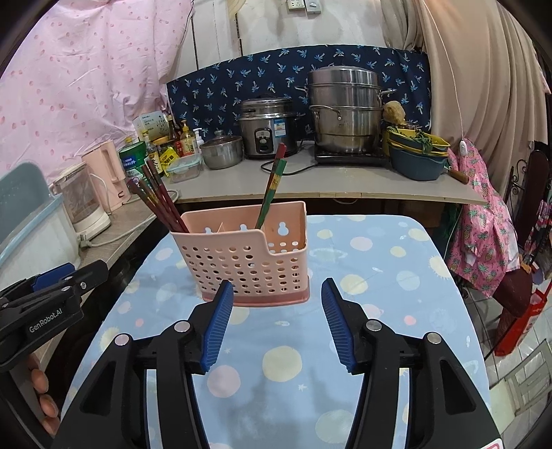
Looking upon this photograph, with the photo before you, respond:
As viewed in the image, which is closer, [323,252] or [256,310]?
[256,310]

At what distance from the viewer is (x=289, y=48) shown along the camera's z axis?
751 mm

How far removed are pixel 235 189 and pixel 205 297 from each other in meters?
0.39

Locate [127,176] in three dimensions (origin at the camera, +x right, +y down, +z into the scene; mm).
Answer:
(-623, -230, 704)

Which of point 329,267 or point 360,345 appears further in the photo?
point 329,267

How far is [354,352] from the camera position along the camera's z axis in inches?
2.49

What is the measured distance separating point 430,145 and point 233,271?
0.64m

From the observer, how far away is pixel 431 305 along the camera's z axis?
0.27 meters

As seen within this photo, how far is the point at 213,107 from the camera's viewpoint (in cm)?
101.5

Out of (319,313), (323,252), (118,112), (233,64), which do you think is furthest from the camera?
(233,64)

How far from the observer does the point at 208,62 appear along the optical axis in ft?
2.98

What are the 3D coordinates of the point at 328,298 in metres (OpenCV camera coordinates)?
(0.026, 0.034, 0.102)

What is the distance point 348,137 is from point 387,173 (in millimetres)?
184

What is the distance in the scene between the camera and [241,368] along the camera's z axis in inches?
9.52

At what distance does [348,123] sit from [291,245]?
1.739 feet

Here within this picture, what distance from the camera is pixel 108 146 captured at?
1.608 ft

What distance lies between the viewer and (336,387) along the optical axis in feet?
0.67

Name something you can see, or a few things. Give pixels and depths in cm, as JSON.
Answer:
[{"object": "blue planet-print cloth", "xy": [380, 263], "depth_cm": 36.8}, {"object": "pink perforated utensil holder", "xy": [245, 263], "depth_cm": 27.9}]
